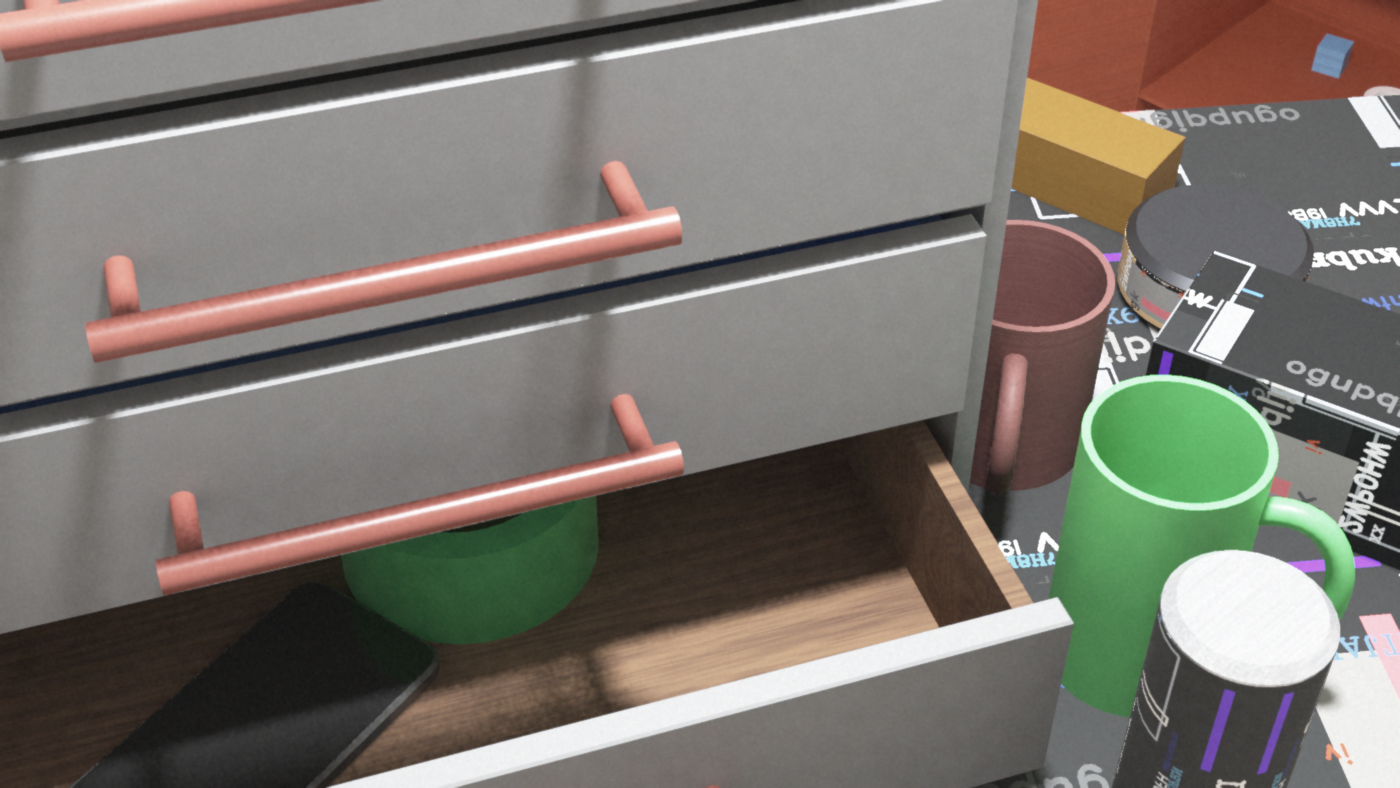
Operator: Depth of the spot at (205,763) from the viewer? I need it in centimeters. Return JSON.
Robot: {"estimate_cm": 65.3}
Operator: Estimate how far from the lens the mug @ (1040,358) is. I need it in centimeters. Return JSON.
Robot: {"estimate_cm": 72.9}
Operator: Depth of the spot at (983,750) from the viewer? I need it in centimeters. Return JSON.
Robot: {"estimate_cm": 64.4}
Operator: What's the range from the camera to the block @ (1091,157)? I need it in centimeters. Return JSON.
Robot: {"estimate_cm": 89.3}
